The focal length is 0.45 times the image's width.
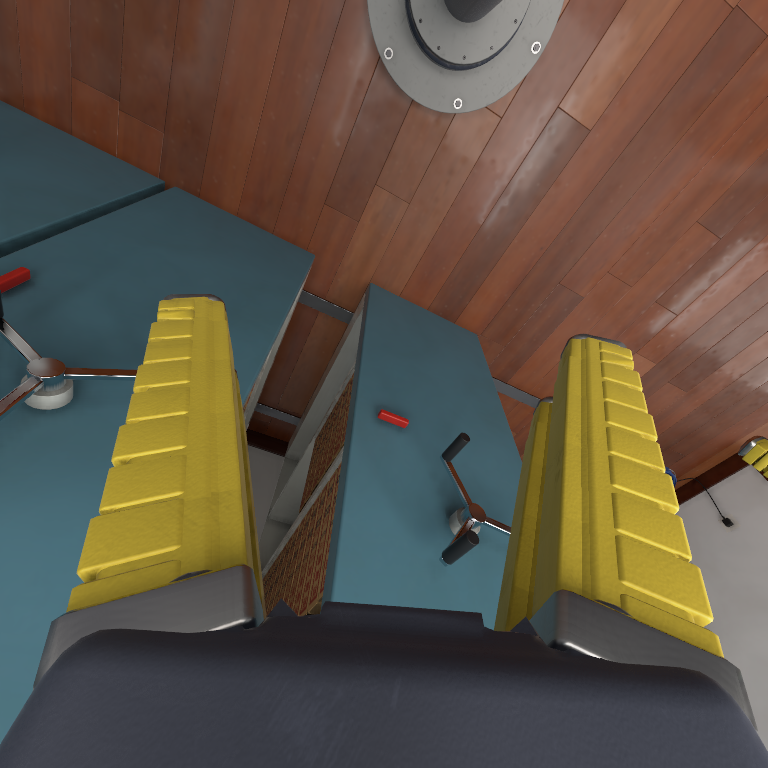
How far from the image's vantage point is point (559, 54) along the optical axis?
1.107 metres

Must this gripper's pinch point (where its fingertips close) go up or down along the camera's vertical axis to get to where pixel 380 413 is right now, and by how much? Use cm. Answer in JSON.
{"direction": "down", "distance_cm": 8.1}

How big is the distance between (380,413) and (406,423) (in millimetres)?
72

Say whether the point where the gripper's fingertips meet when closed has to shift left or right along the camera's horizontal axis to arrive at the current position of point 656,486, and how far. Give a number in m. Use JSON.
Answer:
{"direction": "right", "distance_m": 0.054}

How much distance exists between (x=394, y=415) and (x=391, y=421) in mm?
17

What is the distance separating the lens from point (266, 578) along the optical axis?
121.5 centimetres

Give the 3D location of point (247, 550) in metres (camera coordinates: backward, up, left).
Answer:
(-0.063, -0.028, 0.023)

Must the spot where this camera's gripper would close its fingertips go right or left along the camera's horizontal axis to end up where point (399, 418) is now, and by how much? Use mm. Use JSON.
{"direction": "right", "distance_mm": 35}

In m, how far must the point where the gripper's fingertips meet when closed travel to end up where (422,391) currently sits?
0.971

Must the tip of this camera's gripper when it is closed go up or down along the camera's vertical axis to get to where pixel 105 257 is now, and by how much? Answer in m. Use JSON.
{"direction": "up", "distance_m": 0.293}

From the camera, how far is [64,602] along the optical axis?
1.394 feet

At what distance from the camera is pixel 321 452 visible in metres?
1.171

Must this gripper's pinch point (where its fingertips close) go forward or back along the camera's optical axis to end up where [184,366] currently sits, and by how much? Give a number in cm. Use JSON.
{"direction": "back", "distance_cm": 5.2}

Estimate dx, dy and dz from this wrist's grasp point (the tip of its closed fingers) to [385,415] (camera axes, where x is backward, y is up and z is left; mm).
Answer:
(-765, -86, 0)

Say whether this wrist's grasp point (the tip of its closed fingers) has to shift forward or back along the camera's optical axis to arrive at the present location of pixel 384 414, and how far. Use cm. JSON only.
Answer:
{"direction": "forward", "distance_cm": 76.4}

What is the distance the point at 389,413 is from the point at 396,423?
33mm

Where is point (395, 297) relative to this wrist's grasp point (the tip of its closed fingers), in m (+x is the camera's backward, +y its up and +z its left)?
(-1.391, 0.352, -0.044)

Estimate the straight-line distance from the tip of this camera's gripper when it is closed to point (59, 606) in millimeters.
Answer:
532

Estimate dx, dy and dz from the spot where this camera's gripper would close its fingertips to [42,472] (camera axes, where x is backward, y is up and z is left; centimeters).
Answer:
(-36.0, -13.0, 47.2)

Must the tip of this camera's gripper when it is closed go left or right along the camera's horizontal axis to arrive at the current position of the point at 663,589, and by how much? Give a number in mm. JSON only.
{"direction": "right", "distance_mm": 42}
